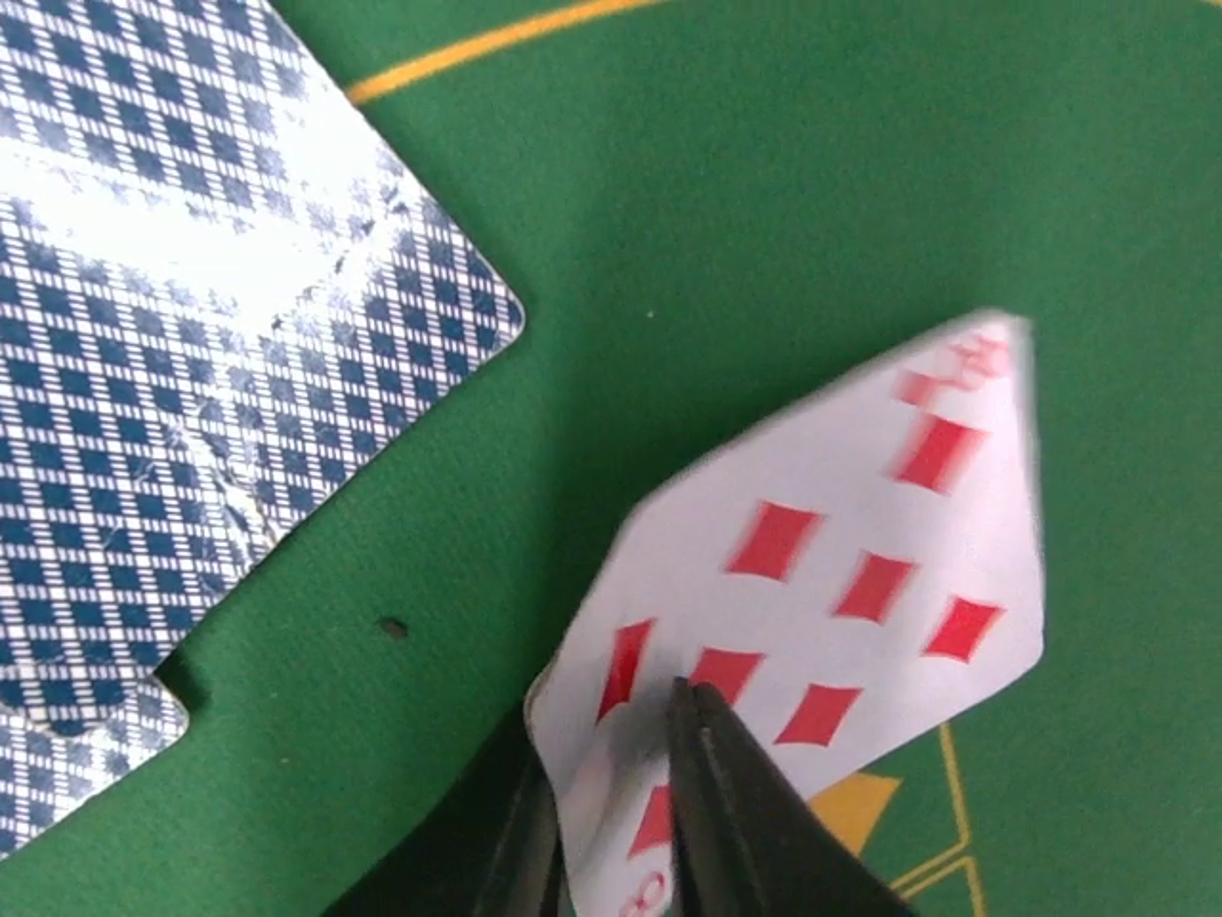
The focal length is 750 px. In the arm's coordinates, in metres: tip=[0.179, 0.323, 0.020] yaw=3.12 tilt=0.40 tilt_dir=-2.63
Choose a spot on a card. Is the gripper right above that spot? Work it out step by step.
Card: at (837, 572)
Going straight down, the gripper lands at: (619, 727)
Error right in the image ≈ 0.031 m
Error up in the image ≈ 0.018 m
Image right, in the arm's axes = (cos(yaw), sin(yaw)) = (cos(3.12), sin(3.12)) = (-1.000, 0.022)
Image up, in the arm's axes = (-sin(yaw), cos(yaw)) = (-0.022, -1.000)
Move = error right · image right + error up · image up = 0.031 · (-1.000, 0.022) + 0.018 · (-0.022, -1.000) = (-0.031, -0.017) m
New position = tip + move = (0.179, 0.323) + (-0.031, -0.017) = (0.148, 0.306) m
Length of the move = √((-0.031)² + (-0.017)²) = 0.035 m
Lined up (within 0.02 m)? 0.035 ≥ 0.02, so no
